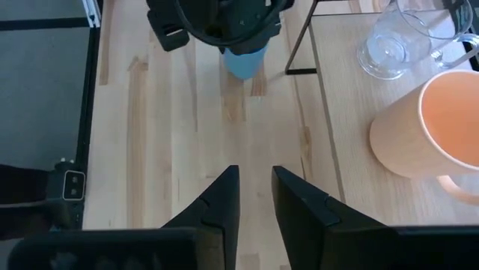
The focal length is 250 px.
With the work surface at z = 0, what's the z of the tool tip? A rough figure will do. Approx. 303 mm
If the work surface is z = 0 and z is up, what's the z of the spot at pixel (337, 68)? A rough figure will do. Approx. 147 mm
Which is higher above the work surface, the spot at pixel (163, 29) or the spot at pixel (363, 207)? The spot at pixel (163, 29)
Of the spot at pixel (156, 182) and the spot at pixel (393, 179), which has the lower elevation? The spot at pixel (156, 182)
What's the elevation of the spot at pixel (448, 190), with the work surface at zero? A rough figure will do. Approx. 160 mm
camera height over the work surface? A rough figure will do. Approx. 413 mm
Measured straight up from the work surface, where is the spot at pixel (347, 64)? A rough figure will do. Approx. 147 mm
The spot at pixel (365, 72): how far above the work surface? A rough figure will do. Approx. 148 mm
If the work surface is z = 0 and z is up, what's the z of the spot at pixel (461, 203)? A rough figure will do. Approx. 148 mm
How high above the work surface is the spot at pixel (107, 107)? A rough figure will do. Approx. 0 mm
